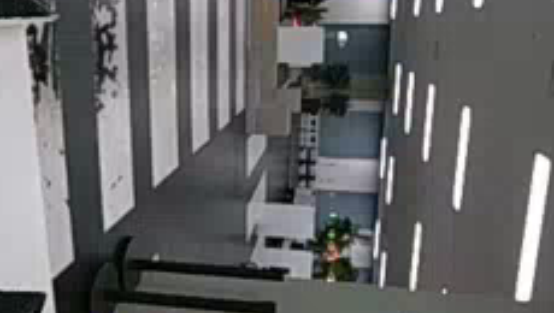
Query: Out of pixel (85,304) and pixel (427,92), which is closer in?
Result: Pixel (85,304)
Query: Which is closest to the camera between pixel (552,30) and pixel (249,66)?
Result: Pixel (552,30)
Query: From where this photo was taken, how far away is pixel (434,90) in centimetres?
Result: 847 centimeters
